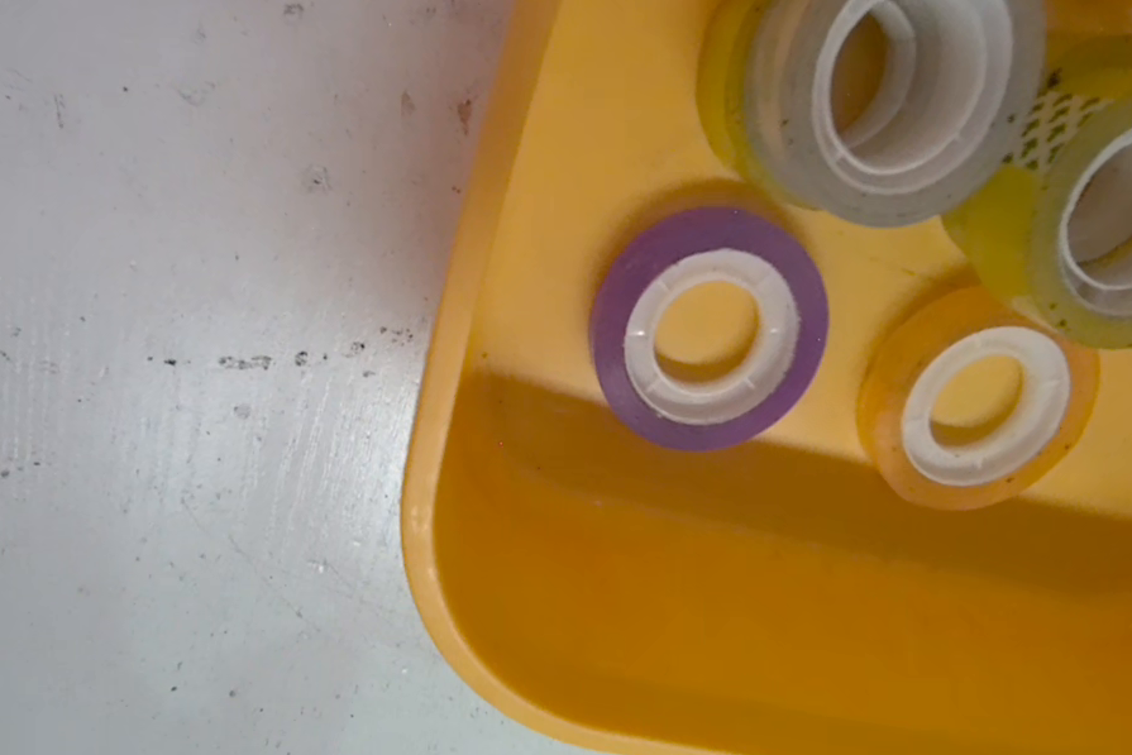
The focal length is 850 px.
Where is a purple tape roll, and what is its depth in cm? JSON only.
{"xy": [711, 245], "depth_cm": 18.4}
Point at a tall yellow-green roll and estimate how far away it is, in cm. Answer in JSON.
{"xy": [1116, 224], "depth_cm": 17.0}
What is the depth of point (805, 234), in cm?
19.2
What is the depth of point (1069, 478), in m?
0.223
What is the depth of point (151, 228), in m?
0.187
